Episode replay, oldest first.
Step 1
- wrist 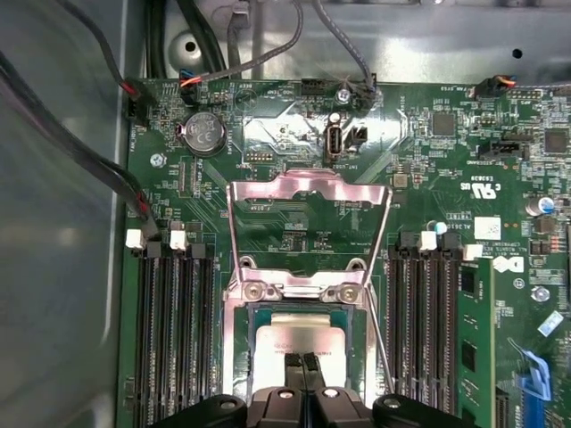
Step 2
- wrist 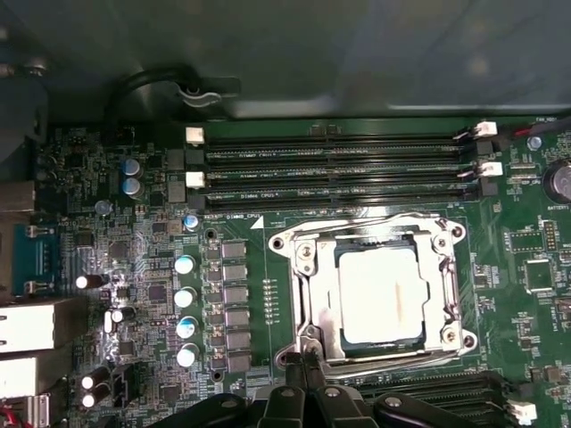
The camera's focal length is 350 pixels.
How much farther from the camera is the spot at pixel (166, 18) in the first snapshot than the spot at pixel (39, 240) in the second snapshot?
47 mm
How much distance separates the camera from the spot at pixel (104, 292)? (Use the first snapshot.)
168 mm
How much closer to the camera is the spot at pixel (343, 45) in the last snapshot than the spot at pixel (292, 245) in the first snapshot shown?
52 mm
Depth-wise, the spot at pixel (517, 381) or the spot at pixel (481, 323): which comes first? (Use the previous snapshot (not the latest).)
the spot at pixel (481, 323)
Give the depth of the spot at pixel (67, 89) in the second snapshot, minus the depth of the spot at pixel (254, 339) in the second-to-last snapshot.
-30 mm
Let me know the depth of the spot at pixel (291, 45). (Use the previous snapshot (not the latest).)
165 mm
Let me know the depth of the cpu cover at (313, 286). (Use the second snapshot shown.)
167 mm
